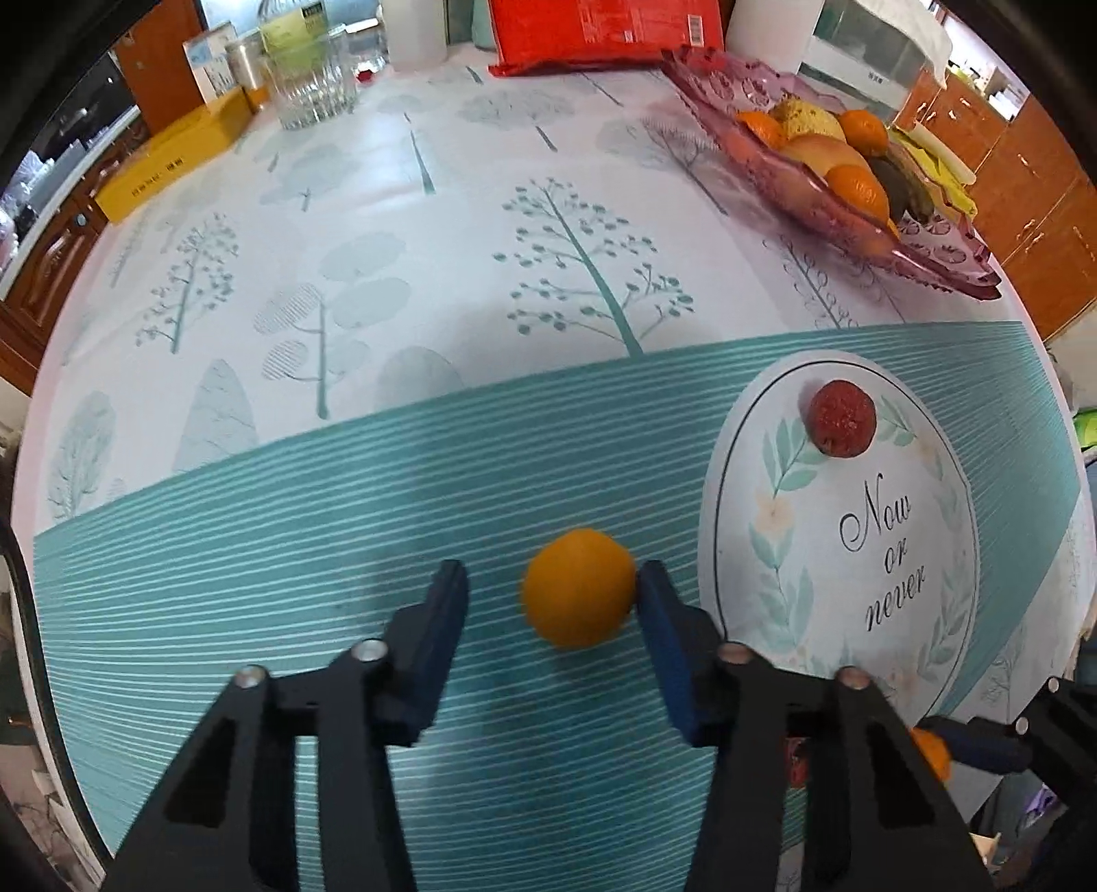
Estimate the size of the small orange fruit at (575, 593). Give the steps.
Real size ≈ 3.4 cm
Edges: (543, 637), (614, 541)
Apparent size = √((614 - 543)² + (637 - 541)²) = 119 px
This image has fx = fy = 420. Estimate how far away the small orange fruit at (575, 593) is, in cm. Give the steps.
Distance = focal length · real size / apparent size = 420 · 3.4 / 119 = 12.0 cm
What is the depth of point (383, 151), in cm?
21.1
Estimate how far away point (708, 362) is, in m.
0.17
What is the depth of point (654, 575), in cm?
10.8
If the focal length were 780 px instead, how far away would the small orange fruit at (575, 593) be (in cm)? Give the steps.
Distance = focal length · real size / apparent size = 780 · 3.4 / 119 = 22.3 cm
